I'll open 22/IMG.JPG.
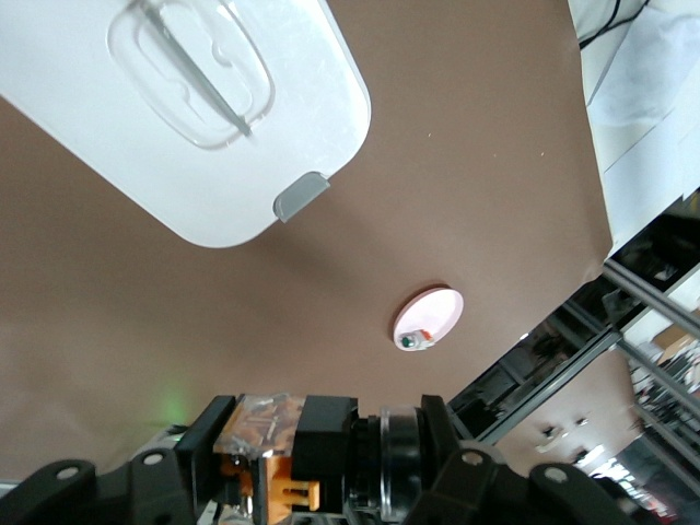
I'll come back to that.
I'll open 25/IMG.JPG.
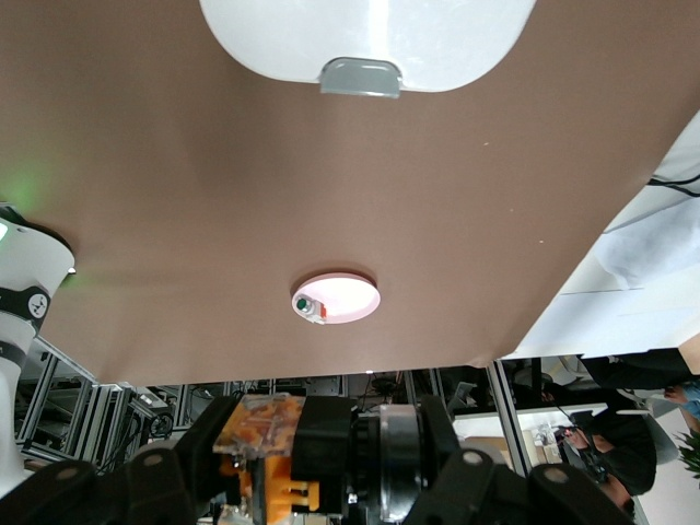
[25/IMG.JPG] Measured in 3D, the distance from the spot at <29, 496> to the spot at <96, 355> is 1102 mm.
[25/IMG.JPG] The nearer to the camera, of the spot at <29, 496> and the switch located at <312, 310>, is the spot at <29, 496>.
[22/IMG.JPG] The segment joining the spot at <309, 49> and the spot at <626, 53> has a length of 687 mm.
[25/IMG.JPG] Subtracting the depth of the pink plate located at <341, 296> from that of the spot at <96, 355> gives 167 mm.
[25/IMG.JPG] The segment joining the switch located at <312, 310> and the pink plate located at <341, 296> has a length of 71 mm.
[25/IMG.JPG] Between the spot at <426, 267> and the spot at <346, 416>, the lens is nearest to the spot at <346, 416>.
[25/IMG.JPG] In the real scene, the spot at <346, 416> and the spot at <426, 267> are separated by 714 mm, point to point.
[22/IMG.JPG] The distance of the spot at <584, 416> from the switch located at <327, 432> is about 2443 mm.
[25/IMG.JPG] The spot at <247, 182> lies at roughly 616 mm from the camera.
